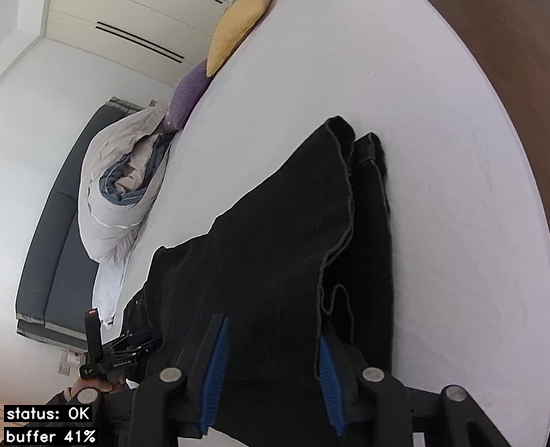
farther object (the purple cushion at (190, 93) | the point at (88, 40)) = The point at (88, 40)
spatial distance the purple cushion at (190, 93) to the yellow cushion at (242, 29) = 38.9 centimetres
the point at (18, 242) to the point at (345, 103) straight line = 216.9 centimetres
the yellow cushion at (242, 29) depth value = 90.0 centimetres
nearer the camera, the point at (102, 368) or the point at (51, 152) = The point at (102, 368)
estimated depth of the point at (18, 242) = 139.5 centimetres
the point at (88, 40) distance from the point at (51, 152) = 134.0 centimetres
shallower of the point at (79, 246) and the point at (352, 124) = The point at (352, 124)
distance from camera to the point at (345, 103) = 25.6 centimetres
